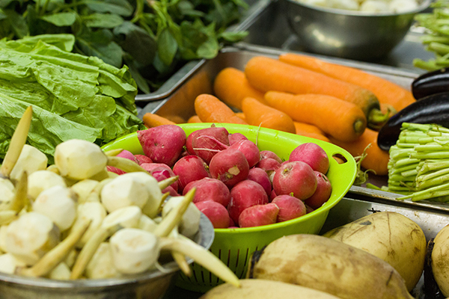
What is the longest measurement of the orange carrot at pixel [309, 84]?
Looks like 0.226 metres.

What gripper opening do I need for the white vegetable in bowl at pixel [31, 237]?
Approximately 0.040 metres.

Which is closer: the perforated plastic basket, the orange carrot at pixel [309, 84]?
The perforated plastic basket is closest.

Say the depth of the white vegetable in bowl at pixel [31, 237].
The camera is 0.424 metres from the white vegetable in bowl at pixel [31, 237].

